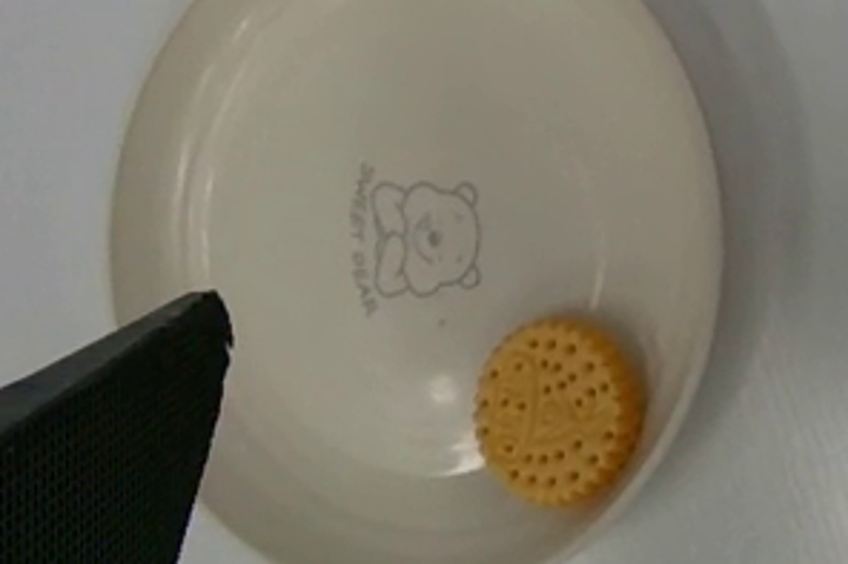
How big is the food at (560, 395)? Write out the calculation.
True size ~ 4.7 cm
Edge pixels: (560, 319), (560, 505)
Size in the image = 505 - 319 = 186 px
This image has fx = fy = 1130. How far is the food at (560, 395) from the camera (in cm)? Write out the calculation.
Depth = focal length * true size / size in the image = 1130 * 4.7 / 186 = 28.6 cm
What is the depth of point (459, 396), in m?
0.317
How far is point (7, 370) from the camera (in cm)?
39.8
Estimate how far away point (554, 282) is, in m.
0.307
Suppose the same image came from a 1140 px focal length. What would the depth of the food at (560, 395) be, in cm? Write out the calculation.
Depth = focal length * true size / size in the image = 1140 * 4.7 / 186 = 28.8 cm
